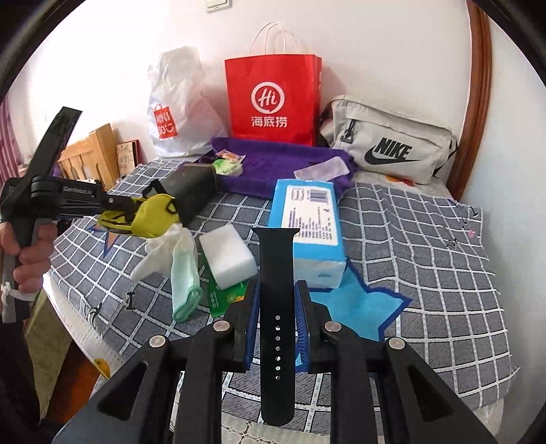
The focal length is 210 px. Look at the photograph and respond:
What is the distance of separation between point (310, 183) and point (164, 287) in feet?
0.833

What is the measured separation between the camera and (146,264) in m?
0.222

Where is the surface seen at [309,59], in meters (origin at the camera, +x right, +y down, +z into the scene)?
(0.073, -0.393, 0.354)

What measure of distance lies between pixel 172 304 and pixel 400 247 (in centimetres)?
32.5

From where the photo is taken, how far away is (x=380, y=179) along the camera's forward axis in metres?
0.454

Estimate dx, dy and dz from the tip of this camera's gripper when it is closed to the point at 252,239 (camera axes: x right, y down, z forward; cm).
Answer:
(-3.7, -2.7, 17.7)

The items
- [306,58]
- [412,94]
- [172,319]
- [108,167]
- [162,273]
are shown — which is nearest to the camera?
[172,319]

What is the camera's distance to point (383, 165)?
1.467 feet

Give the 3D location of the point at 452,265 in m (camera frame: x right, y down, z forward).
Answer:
(0.284, 0.054, 0.251)

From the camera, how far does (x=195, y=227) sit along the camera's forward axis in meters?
0.329

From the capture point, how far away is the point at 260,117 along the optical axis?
483 millimetres

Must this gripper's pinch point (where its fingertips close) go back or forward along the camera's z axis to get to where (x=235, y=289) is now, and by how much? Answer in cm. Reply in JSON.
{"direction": "forward", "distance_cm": 10.7}

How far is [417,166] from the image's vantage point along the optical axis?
418 mm

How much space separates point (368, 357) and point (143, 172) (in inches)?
24.57

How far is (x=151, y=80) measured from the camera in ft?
1.206

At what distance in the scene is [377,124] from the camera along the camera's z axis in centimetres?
40.6

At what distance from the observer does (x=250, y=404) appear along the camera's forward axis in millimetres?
145

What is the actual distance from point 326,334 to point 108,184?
3.972 feet

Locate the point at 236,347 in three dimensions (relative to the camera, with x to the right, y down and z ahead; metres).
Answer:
(-0.015, 0.042, 0.067)

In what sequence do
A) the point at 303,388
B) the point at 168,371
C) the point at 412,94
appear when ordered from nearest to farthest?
the point at 168,371 → the point at 303,388 → the point at 412,94

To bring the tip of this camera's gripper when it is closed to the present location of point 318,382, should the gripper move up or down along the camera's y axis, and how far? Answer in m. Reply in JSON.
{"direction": "down", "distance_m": 0.106}

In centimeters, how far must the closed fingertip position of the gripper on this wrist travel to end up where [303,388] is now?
11.6

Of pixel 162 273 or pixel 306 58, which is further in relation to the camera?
pixel 306 58

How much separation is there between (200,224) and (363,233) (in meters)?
0.264

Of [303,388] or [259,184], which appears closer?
[303,388]

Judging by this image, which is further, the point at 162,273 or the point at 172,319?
the point at 162,273

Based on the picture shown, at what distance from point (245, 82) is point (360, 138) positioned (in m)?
0.316
